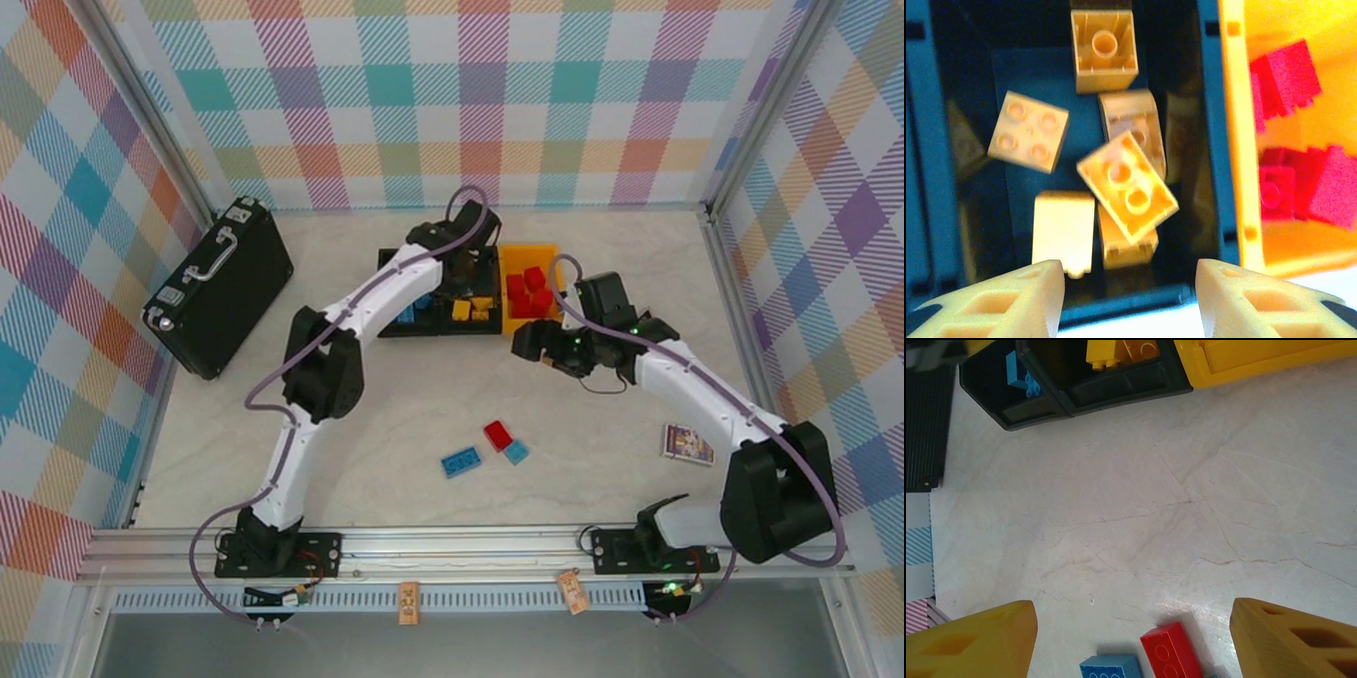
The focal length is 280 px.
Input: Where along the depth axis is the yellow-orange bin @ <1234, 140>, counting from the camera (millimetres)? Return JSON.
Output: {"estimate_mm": 118}
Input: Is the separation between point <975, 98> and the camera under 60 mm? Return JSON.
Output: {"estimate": false}
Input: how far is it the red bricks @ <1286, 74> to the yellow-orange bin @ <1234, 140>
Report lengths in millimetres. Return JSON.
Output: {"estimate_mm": 92}
